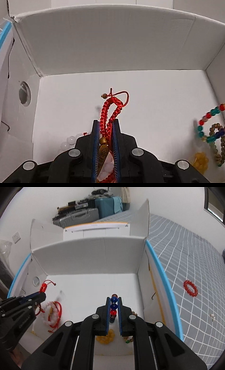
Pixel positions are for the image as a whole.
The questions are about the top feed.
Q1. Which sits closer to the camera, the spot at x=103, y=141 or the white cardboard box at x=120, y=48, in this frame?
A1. the spot at x=103, y=141

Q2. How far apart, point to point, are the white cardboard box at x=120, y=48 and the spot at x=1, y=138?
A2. about 0.184 meters

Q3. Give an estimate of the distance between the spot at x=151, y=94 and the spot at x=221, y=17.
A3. about 0.205 meters

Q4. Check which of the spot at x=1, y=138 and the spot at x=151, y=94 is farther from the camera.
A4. the spot at x=151, y=94

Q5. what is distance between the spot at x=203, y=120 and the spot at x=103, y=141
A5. about 0.162 meters

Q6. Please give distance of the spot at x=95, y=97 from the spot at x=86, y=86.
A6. about 0.025 meters

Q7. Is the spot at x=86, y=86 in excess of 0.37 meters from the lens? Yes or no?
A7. no

